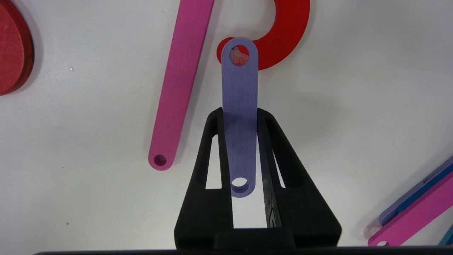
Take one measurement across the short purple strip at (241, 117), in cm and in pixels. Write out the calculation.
Physical span ≈ 1.7 cm
Edge pixels: (223, 117), (256, 117)
Apparent span = 256 − 223 = 33 px
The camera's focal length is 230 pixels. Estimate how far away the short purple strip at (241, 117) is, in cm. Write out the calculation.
Distance = focal length × physical span ÷ apparent span = 230 × 1.7 ÷ 33 = 11.8 cm
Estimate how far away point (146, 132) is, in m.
0.162
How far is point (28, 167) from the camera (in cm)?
17.3
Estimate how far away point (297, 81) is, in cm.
14.9
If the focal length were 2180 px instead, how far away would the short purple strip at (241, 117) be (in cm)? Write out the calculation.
Distance = focal length × physical span ÷ apparent span = 2180 × 1.7 ÷ 33 = 112.3 cm
